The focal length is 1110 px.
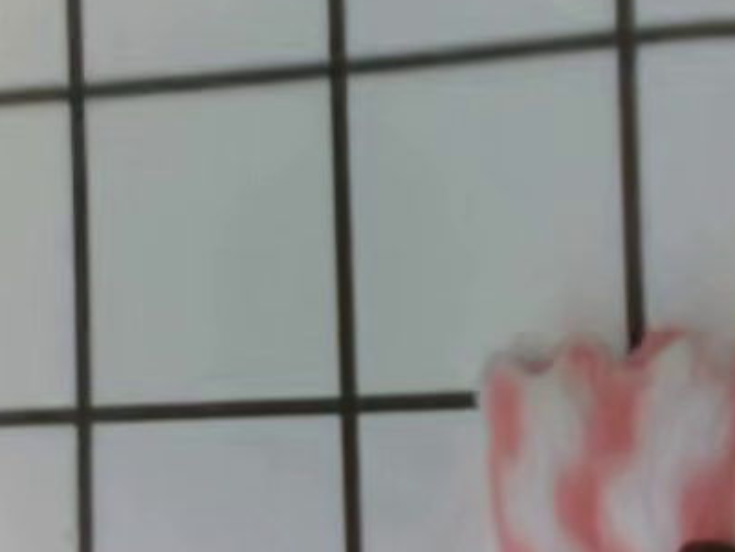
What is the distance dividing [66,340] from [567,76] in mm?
82

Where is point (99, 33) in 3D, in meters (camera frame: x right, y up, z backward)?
(-0.040, 0.036, -0.167)

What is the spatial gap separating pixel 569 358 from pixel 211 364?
2.01 inches

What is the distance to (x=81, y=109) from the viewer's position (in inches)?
6.57

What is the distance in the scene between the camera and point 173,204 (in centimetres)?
16.4

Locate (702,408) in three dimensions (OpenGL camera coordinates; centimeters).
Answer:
(4.3, -1.7, -14.6)

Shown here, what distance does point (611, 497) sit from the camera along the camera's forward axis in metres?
0.145

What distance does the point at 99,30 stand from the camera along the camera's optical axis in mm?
167

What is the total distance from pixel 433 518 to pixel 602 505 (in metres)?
0.023

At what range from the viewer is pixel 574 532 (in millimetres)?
146

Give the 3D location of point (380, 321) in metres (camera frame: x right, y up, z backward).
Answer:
(0.002, -0.007, -0.161)

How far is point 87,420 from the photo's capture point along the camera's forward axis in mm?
165

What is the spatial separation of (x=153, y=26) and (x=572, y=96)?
62 mm

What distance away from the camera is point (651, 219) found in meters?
0.157

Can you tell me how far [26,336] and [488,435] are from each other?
7.0 centimetres

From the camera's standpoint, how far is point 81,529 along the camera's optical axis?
16.3 centimetres

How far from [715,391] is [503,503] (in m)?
0.031

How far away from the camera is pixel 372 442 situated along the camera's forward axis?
0.160 metres
